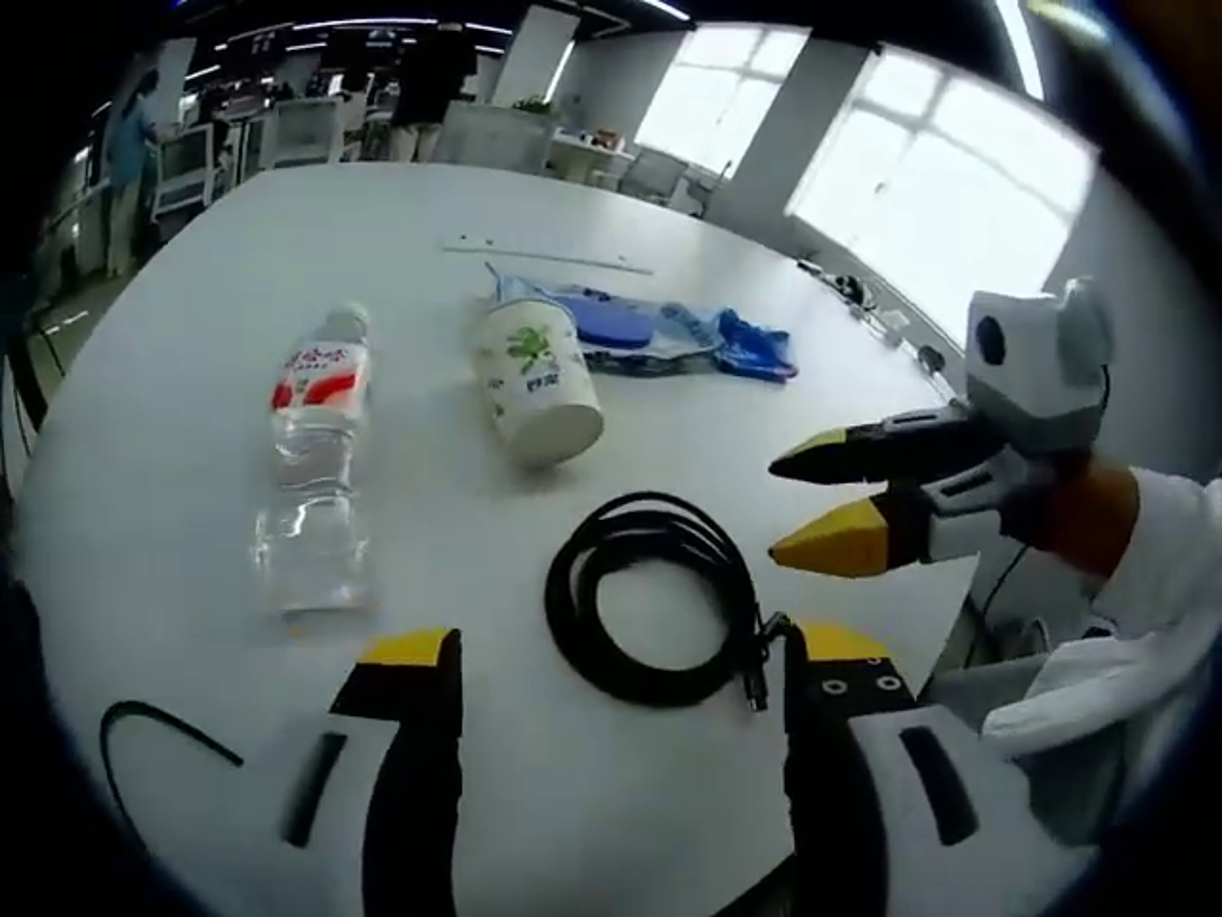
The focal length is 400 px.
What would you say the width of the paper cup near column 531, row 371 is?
Somewhere near 54mm.
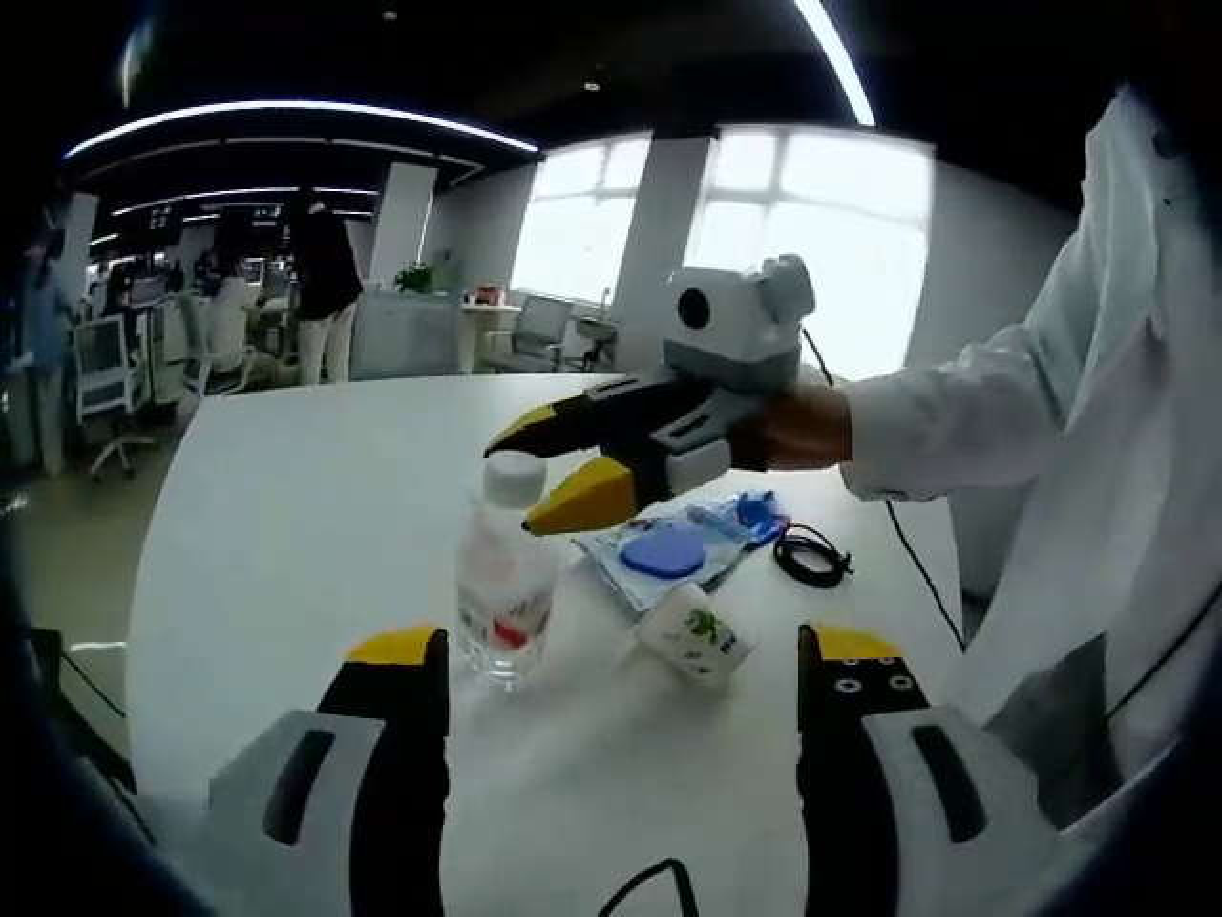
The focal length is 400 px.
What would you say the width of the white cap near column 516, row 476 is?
Somewhere near 31mm.
